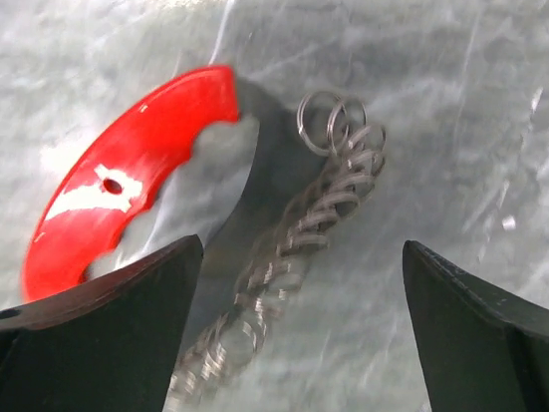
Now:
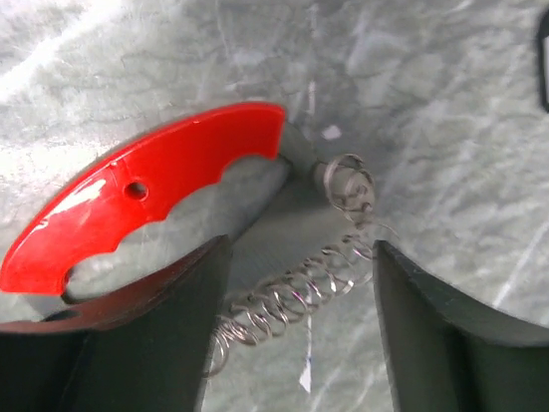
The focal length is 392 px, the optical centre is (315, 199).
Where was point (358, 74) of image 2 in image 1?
[544, 180]
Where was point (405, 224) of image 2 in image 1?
hidden
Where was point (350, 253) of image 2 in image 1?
hidden
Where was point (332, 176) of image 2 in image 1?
moved
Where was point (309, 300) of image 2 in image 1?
hidden
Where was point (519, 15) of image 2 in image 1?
out of view
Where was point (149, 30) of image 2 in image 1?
[405, 124]
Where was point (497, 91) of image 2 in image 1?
out of view
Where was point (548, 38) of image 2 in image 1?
out of view
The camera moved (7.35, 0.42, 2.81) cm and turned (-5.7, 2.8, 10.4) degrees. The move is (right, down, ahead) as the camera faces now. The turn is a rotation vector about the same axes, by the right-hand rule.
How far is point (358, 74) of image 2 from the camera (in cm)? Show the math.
Match in image 1: (544, 180)
Lens distortion: small
Without the rotation = (544, 180) rotated by (5.7, -2.8, -10.4) degrees = (512, 103)
Disparity in x = 512 - 358 = 154 px
Pixels from centre = 512 - 315 = 197 px
Depth = (focal length * move right - pixels from centre * move ahead) / disparity = (392 * 7.35 - 197 * 2.81) / 154 = (2881.2 - 553.57) / 154 = 2327.63 / 154 = 15.1 cm
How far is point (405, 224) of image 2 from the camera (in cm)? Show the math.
Match in image 1: hidden, so can't triangulate
Estimated depth ~ 18.6 cm
